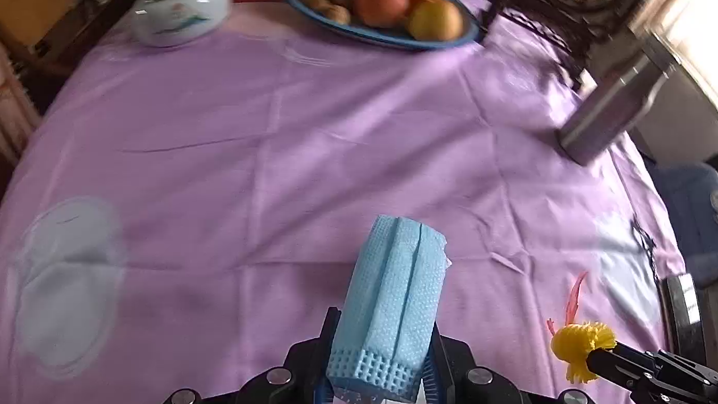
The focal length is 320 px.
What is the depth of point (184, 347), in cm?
17.4
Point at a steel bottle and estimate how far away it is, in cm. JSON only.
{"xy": [615, 109], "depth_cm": 28.3}
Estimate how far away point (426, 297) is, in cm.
10.8
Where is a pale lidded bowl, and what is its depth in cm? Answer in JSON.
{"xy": [180, 13], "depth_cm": 25.0}
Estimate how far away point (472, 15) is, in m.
0.442
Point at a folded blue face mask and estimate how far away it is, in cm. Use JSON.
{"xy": [393, 301], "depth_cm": 10.3}
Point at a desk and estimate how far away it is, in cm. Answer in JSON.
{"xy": [255, 153], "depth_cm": 25.1}
